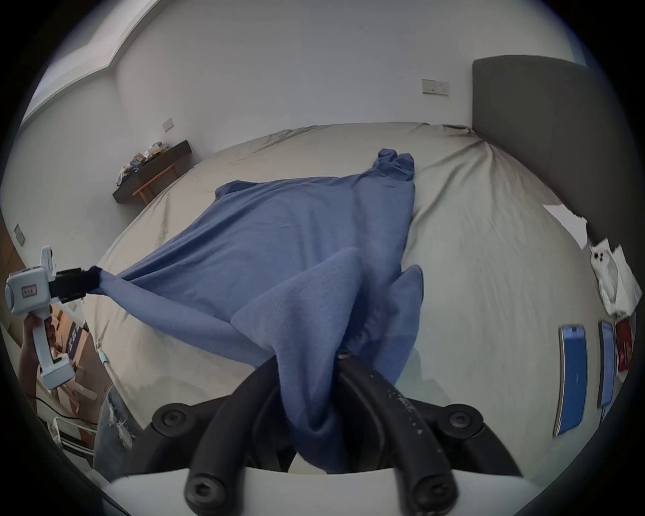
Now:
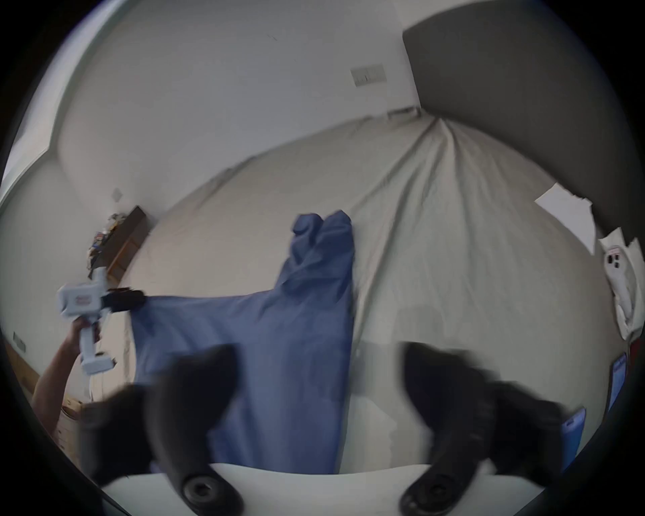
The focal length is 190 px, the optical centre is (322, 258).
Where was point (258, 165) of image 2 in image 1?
[323, 132]
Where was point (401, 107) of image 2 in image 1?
[455, 124]
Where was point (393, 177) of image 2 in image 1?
[445, 162]
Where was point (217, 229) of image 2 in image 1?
[290, 163]
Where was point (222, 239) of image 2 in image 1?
[299, 168]
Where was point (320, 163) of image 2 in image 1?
[387, 142]
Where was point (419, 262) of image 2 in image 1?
[462, 204]
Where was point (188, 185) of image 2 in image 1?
[245, 135]
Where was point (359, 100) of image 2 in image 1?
[421, 107]
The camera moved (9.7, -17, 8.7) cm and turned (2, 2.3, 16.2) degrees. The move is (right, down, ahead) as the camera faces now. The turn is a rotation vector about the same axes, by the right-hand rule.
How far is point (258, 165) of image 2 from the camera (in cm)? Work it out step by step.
In image 1: (323, 132)
Lens distortion: too large to triangulate
Depth by eye: about 81.5 cm
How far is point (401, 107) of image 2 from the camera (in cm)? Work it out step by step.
In image 1: (455, 124)
Lens distortion: too large to triangulate
Depth by eye: about 79.1 cm
